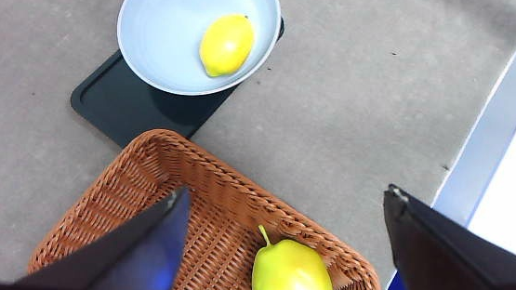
Measured across, the lemon at (227, 45) comes to 3 inches.
The lemon at (227, 45) lies at a distance from the plate at (165, 3) of about 6 inches.
Out of the lemon at (227, 45) and the plate at (165, 3), the one further from the camera is the plate.
